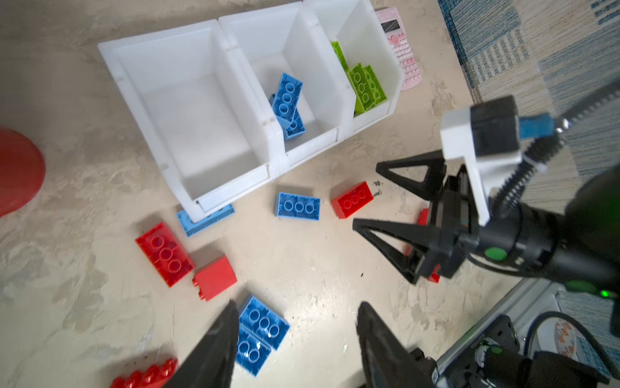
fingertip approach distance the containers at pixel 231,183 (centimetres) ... 17
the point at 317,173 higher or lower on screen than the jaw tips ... higher
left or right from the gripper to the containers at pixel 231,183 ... left
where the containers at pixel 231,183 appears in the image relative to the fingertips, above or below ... above
